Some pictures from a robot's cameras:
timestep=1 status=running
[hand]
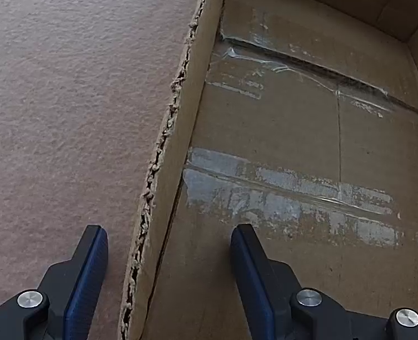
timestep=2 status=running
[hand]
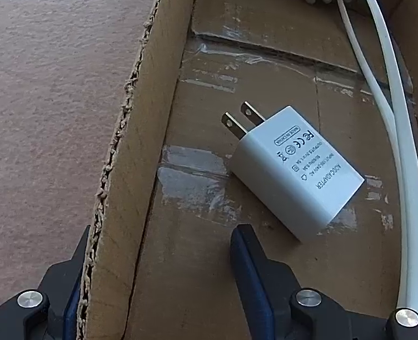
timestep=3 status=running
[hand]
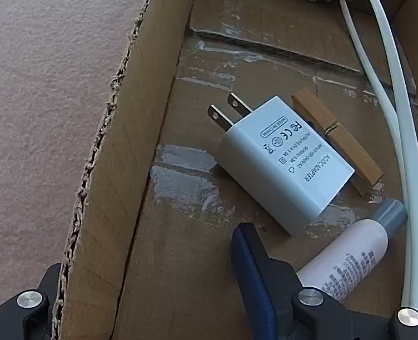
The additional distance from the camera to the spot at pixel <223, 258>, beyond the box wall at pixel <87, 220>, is 5.8cm.
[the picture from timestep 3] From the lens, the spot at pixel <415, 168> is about 13.5cm away.
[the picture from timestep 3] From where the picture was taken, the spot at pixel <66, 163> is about 13.9cm away.
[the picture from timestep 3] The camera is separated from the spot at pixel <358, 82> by 18.9cm.
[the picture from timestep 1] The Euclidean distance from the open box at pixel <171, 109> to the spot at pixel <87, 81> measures 8.9cm.
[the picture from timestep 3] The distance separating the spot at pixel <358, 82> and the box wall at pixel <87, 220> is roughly 17.6cm.
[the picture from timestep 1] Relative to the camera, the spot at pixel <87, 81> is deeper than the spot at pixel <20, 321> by 9.0cm.
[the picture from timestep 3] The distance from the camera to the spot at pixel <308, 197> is 12.0cm.
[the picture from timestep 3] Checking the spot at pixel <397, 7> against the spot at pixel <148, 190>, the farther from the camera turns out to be the spot at pixel <397, 7>.
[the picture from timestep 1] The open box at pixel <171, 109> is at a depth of 8.7cm.
